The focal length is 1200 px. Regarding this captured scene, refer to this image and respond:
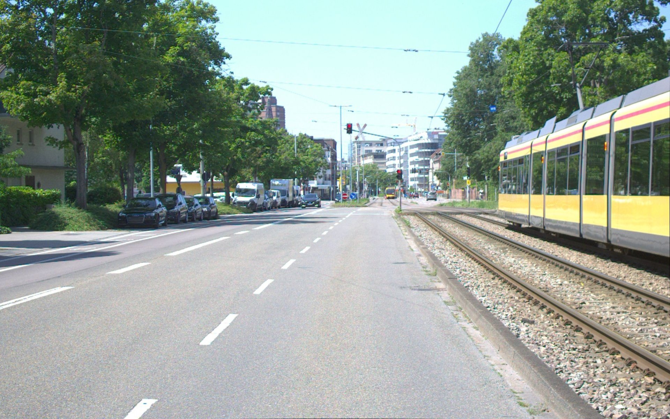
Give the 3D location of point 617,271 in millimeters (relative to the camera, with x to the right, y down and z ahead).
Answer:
(5440, 1251, 22856)

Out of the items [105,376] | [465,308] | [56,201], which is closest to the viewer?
[105,376]

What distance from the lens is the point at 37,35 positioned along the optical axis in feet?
172

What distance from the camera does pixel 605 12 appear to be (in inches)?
2896

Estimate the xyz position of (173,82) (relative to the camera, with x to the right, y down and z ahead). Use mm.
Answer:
(-7577, -5805, 56833)

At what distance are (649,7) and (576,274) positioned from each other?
56222 mm

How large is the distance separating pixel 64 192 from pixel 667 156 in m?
47.7

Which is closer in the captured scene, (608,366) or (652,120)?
(608,366)

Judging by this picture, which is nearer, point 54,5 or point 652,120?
point 652,120

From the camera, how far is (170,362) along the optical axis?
34.9ft

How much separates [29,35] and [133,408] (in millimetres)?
46898

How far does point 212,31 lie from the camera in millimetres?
66021

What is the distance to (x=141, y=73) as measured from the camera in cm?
5639

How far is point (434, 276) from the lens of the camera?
22.1m

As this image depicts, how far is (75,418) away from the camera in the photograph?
810 cm

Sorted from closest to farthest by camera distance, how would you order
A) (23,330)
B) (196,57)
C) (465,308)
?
(23,330) → (465,308) → (196,57)

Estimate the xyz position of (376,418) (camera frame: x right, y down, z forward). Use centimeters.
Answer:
(29, 144, 813)

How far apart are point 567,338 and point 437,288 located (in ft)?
23.9

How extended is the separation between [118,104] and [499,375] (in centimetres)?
4732

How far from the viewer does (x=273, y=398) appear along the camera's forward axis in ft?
29.0

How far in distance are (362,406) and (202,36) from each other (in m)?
57.7

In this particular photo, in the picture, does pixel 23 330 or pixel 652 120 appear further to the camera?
pixel 652 120

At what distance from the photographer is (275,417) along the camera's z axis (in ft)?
26.7
